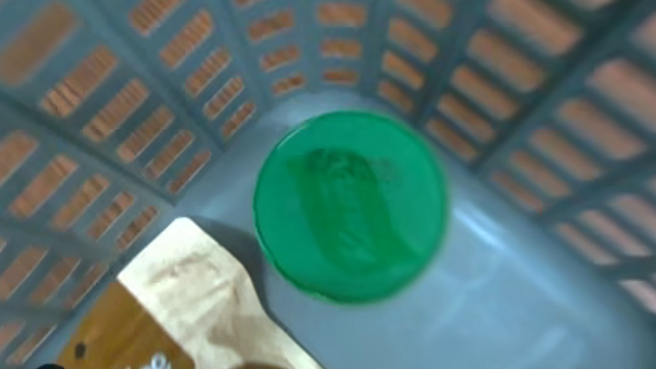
Q1. How far away from the viewer does the spot at [0, 347] sit, in inches? Leave out the unit.
A1. 8.1

Q2. Give me the direct distance from the spot at [541, 115] to the spot at [474, 333]. I need it in inches. Leave out the unit.
A2. 4.3

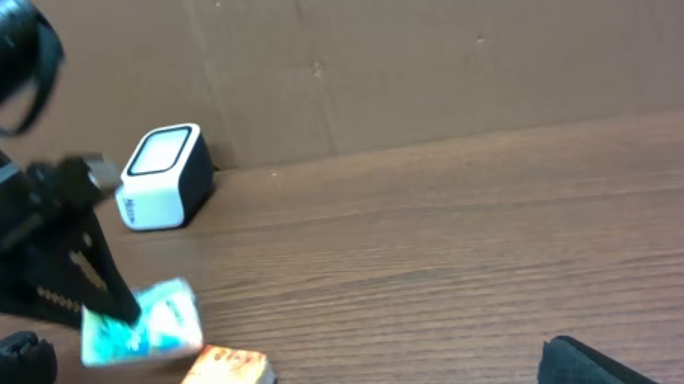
Q3. How far away from the viewer does the spot at [136, 46] sit, in inches? Leave out the unit.
A3. 24.9

Q4. Give me the direct distance from the spot at [136, 46] to the spot at [472, 117]. I need it in inches. Leave out the unit.
A4. 17.6

